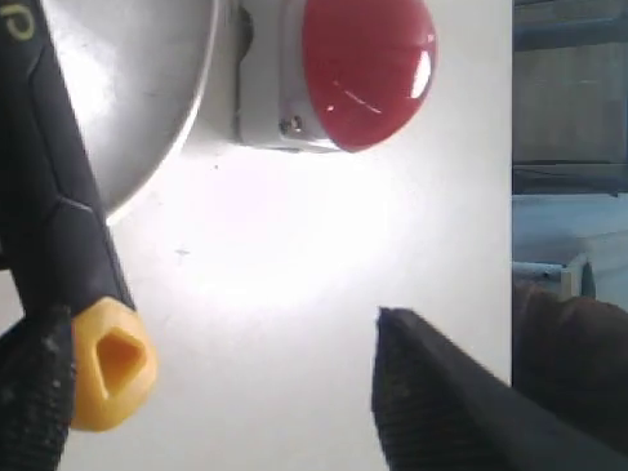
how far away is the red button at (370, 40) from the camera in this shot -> About 27.0 centimeters
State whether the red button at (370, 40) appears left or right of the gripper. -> Right
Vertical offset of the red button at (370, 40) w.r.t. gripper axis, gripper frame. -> Up by 3.3 centimeters
